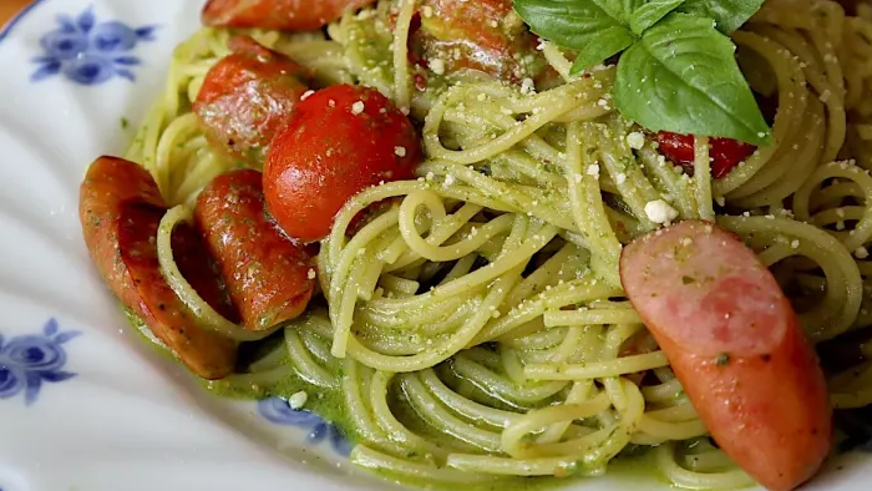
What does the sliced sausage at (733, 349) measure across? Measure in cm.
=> 2.0
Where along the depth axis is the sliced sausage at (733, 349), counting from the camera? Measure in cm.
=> 28.4
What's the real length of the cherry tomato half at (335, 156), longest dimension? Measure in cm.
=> 2.8
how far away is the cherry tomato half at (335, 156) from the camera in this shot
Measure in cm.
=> 32.8
